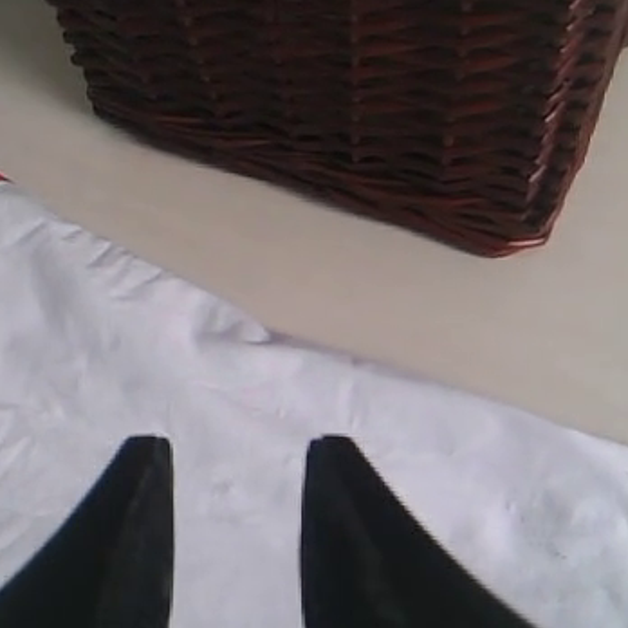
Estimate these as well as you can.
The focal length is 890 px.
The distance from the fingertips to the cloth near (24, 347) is 37 cm.
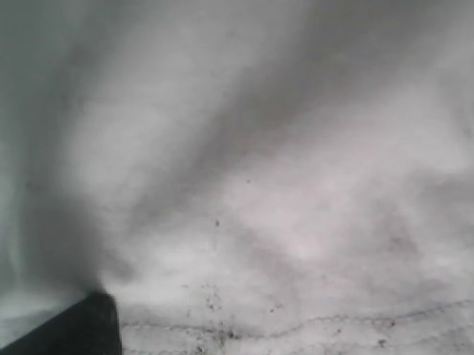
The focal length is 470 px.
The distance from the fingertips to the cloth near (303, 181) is 4 cm.
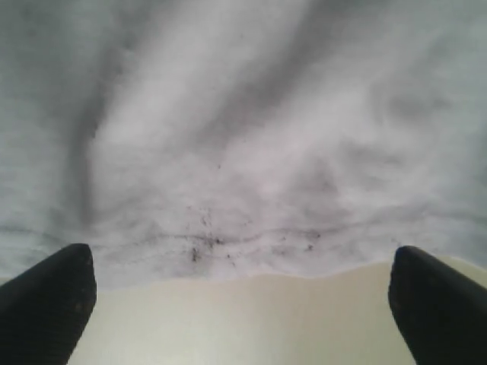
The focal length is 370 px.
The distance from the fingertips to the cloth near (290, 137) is 5 cm.
